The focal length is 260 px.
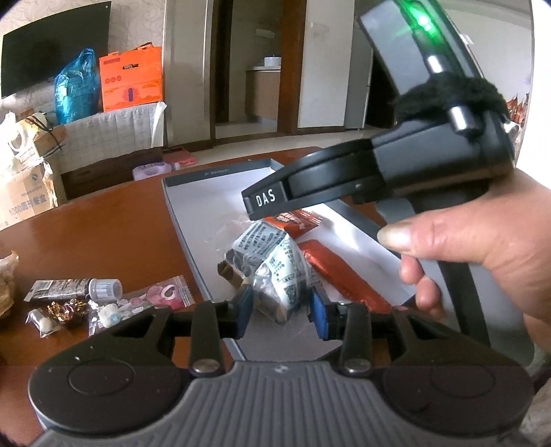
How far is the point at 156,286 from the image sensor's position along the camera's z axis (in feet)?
0.679

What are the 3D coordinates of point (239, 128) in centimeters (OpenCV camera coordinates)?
(-51.9, -122.2, 295.0)

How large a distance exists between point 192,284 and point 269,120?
3.332 metres

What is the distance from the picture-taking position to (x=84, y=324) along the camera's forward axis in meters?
0.161

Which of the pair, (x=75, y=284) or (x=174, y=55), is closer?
(x=75, y=284)

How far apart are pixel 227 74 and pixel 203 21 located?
1.600 m

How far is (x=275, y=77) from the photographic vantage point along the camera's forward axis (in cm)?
278.8

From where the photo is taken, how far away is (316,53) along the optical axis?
7.832 feet

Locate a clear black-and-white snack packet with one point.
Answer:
(275, 272)

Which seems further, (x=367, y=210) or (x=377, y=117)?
(x=377, y=117)

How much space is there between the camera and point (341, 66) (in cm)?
268.0

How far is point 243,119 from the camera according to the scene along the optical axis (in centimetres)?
350.7

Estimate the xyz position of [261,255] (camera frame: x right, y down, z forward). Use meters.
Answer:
(-0.011, 0.014, 0.141)

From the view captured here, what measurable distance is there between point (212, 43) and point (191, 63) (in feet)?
0.829

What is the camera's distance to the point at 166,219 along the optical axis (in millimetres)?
304

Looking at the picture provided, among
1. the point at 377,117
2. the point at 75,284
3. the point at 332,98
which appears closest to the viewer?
the point at 75,284

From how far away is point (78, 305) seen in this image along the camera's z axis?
162mm

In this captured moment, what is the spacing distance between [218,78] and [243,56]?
1.671 ft
